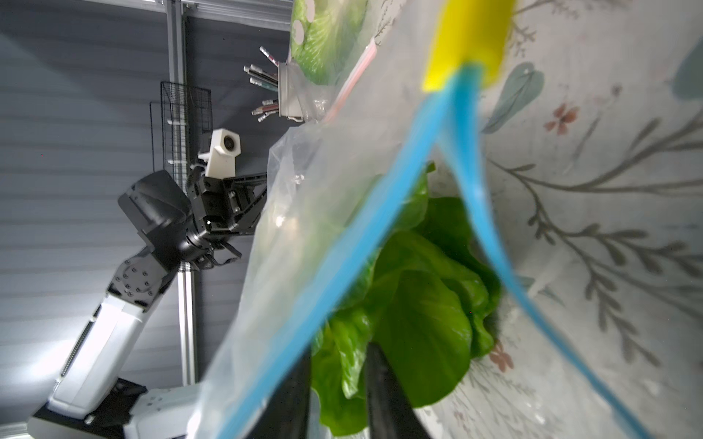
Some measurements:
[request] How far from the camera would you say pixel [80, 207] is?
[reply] About 23.3 inches.
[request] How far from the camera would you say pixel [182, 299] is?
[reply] About 25.7 inches.
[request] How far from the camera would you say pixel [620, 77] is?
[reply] About 3.0 inches.
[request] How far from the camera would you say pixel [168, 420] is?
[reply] About 14.7 inches.
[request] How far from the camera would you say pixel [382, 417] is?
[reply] About 2.5 inches.
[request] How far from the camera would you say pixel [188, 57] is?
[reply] About 24.1 inches.
